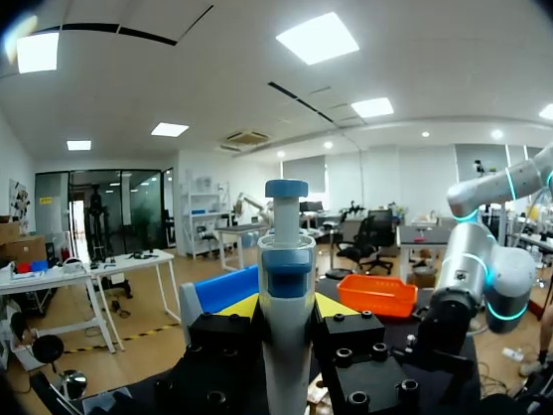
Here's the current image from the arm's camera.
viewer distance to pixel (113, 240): 4.18 meters
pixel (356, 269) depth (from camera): 2.96 meters
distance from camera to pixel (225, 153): 5.50 meters
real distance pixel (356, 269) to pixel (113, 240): 5.56 meters
